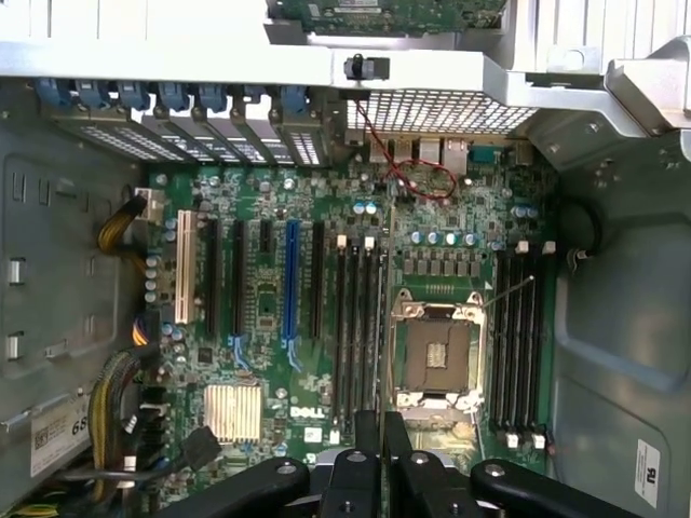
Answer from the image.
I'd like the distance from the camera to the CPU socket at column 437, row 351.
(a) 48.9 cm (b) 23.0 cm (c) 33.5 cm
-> c
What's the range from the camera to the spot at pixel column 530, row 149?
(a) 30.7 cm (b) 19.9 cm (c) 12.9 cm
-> a
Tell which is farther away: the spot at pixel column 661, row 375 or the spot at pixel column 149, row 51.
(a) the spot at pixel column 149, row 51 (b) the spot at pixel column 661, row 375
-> b
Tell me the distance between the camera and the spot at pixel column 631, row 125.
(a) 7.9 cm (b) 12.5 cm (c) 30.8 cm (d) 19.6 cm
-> d
